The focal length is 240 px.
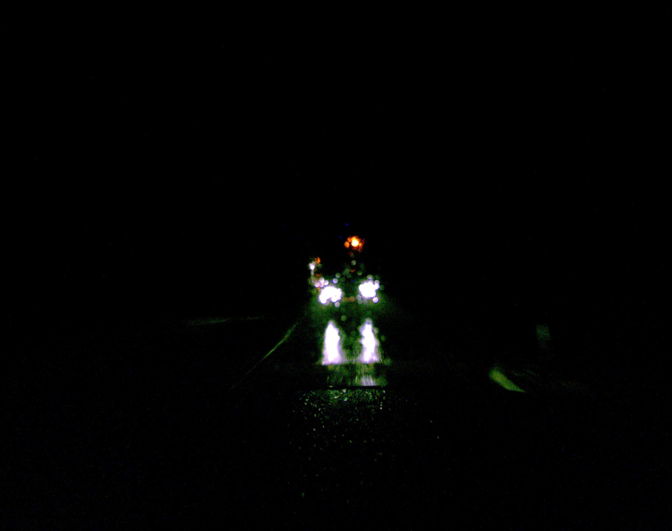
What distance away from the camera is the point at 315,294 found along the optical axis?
652 inches

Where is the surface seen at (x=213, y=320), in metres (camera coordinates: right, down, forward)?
(-4.15, 1.77, 7.92)

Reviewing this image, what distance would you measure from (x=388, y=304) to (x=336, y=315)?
334 cm

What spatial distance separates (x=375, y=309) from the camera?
1001 cm

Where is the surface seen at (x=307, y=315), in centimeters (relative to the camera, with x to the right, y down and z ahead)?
(-112, 175, 874)

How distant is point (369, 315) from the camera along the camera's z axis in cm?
876

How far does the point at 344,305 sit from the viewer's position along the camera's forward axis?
8.91 metres

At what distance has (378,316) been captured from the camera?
27.9ft

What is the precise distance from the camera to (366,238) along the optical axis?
3931cm

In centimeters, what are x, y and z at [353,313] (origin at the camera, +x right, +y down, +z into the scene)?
(63, 180, 935)

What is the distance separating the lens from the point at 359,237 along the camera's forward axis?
134ft

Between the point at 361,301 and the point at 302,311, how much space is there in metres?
2.41

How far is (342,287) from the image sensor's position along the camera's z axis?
32.2 ft

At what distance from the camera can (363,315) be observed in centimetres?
887
